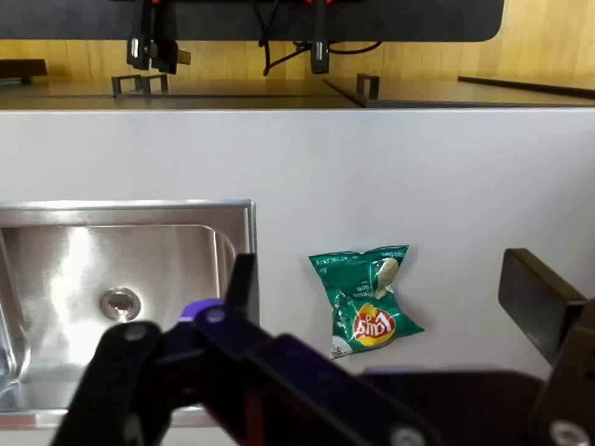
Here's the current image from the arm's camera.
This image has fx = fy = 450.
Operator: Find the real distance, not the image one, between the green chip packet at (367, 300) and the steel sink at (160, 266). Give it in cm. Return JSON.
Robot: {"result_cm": 29.6}
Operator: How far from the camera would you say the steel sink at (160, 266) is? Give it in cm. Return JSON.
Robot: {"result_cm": 64.8}
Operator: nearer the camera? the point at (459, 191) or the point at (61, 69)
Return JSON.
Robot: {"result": "point at (459, 191)"}
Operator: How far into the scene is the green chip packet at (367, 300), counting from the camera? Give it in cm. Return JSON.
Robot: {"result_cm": 62.1}
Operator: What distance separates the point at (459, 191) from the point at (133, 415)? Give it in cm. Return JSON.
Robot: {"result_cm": 56.4}
